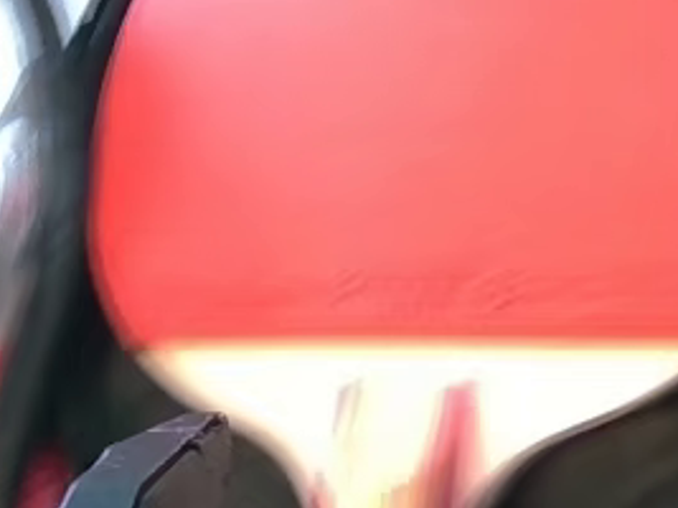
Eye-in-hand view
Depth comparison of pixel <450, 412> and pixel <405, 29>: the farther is pixel <405, 29>.
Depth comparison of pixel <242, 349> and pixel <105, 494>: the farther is pixel <242, 349>.
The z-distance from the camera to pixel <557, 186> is 6.7in.
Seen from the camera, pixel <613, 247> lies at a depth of 6.3in.
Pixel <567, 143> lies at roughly 6.8in from the camera.
